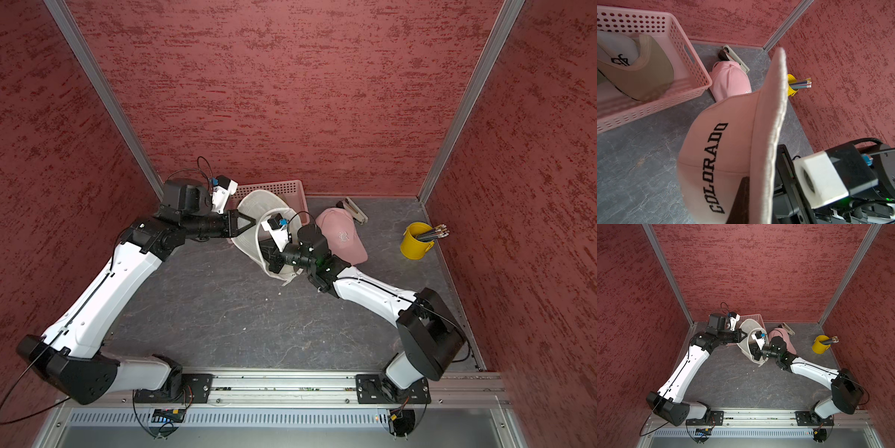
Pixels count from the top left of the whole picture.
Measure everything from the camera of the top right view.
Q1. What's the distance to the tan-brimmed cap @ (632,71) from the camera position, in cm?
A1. 33.9 cm

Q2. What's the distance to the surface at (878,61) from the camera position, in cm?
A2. 48.2 cm

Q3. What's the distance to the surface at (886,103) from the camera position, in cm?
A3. 49.3 cm

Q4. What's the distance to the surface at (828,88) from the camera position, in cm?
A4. 63.6 cm

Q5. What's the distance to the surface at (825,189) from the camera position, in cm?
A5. 8.4 cm

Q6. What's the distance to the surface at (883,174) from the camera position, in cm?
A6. 13.2 cm

